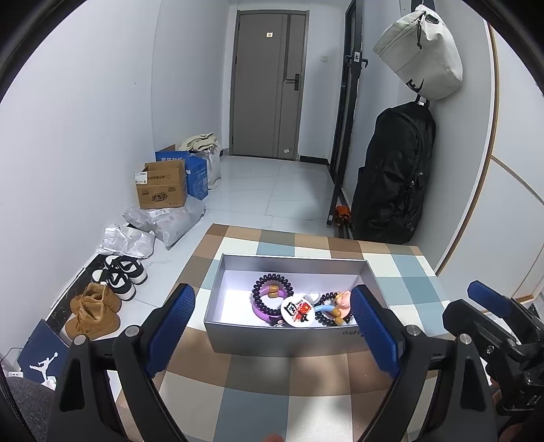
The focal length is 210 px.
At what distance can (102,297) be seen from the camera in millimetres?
543

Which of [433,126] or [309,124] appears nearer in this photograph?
[433,126]

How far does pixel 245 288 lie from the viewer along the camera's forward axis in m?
0.266

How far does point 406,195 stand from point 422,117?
225mm

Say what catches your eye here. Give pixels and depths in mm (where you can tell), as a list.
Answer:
- dark bead bracelet (272, 289)
- black backpack (394, 177): 454 mm
- round white badge (296, 310): 222 mm
- grey open box (282, 342): 174 mm

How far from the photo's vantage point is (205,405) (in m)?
0.139

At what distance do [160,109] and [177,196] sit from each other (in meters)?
0.651

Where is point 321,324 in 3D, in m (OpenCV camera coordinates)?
(0.061, 0.112, 0.232)

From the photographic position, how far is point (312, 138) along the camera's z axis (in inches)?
88.88

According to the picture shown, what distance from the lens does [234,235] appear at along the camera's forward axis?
0.375 m

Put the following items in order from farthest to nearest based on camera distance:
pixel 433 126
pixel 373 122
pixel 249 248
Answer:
1. pixel 373 122
2. pixel 433 126
3. pixel 249 248

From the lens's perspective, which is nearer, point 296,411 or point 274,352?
point 296,411

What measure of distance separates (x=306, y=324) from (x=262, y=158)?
2397 millimetres

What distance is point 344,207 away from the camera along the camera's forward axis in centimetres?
128.3

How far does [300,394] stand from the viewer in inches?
6.19

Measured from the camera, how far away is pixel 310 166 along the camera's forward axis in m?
2.275

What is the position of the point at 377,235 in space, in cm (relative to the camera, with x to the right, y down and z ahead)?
(30.5, 1.1, 55.1)

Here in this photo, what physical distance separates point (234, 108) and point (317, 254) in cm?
240.2
